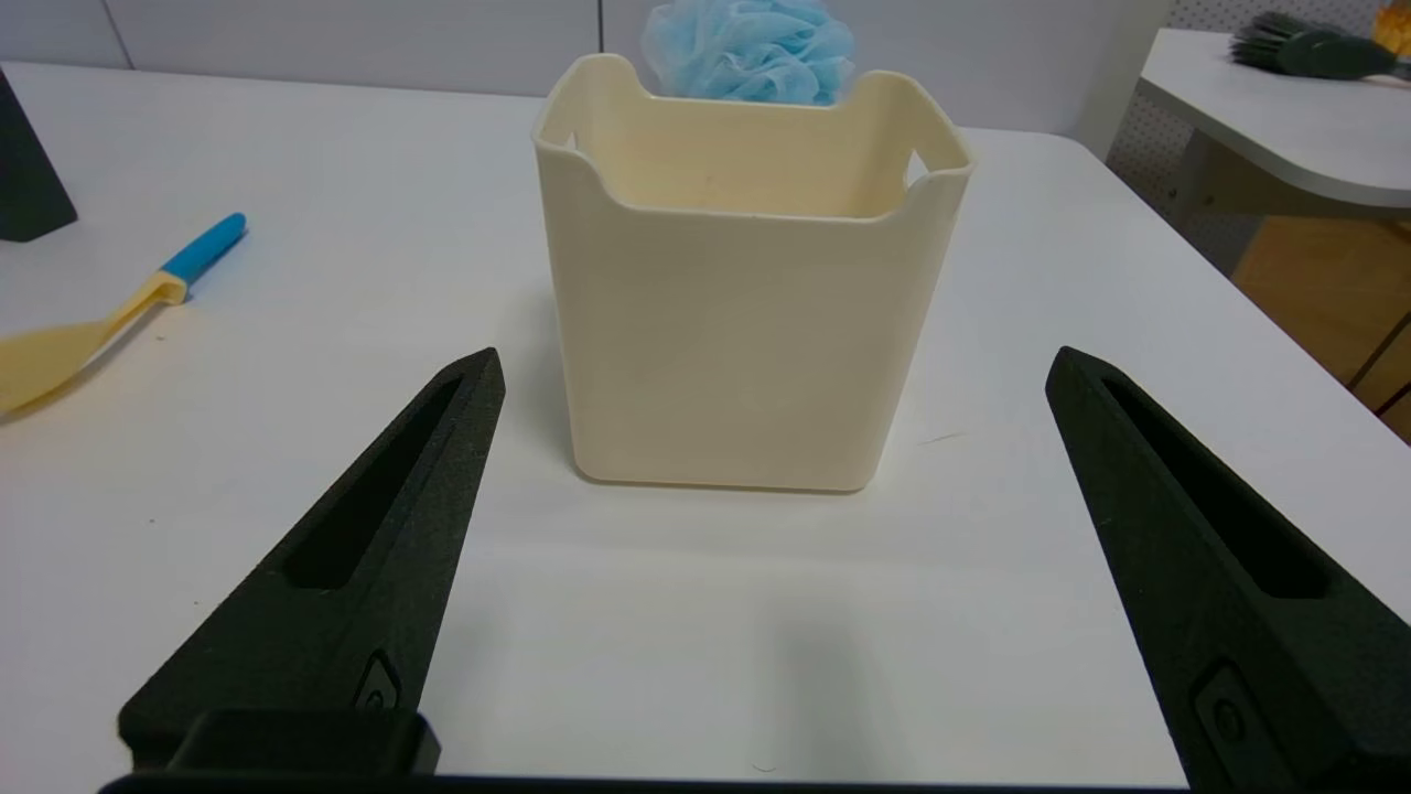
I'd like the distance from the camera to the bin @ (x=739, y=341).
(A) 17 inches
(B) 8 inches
(B) 8 inches
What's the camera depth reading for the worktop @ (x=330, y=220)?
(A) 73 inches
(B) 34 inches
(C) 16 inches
(C) 16 inches
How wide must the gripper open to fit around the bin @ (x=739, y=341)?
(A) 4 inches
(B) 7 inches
(A) 4 inches
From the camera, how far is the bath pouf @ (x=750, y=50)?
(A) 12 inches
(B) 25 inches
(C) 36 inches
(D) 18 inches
(D) 18 inches
